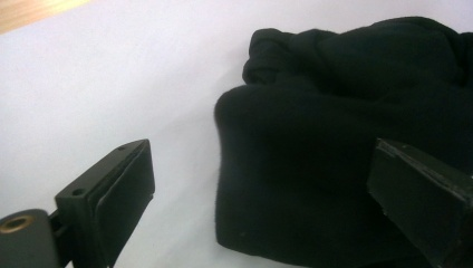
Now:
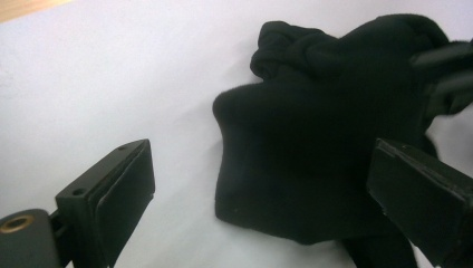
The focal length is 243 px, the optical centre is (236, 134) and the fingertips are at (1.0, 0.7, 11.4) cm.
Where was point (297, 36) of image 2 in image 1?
[290, 42]
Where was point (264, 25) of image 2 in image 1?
[255, 33]
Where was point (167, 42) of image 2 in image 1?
[154, 55]
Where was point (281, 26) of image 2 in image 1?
[273, 33]
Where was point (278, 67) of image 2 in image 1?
[274, 74]
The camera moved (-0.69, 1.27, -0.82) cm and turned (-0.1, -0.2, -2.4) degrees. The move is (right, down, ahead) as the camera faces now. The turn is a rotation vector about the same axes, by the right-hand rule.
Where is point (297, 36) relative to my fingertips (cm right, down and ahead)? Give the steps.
Same point in image 1: (290, 42)
Lens distortion: small
Without the rotation = (290, 42) rotated by (0.1, 0.2, 2.4) degrees = (295, 44)
Shift in y = 44 - 36 = 8 px, too small to triangulate
Estimated depth ~ 20.8 cm
Right of the camera = (x - centre x) * depth / focal length = (297 - 236) * 20.8 / 243 = 5.2 cm
Down from the camera = (y - centre y) * depth / focal length = (36 - 134) * 20.8 / 243 = -8.4 cm
From the fingertips = (right, down, depth) - fingertips = (5.2, -8.4, 20.8) - (1.0, 0.7, 11.4) = (4.2, -9.1, 9.4) cm
Would closing now pinch that exact spot? no
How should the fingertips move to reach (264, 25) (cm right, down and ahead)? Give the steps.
Same point in image 1: (255, 33)
Lens distortion: small
Without the rotation = (255, 33) rotated by (0.1, 0.2, 2.4) degrees = (260, 33)
Shift in y = 33 - 25 = 8 px, too small to triangulate
Estimated depth ~ 22.6 cm
Right of the camera = (x - centre x) * depth / focal length = (264 - 236) * 22.6 / 243 = 2.6 cm
Down from the camera = (y - centre y) * depth / focal length = (25 - 134) * 22.6 / 243 = -10.1 cm
From the fingertips = (right, down, depth) - fingertips = (2.6, -10.1, 22.6) - (1.0, 0.7, 11.4) = (1.6, -10.8, 11.2) cm
Would closing now pinch that exact spot? no
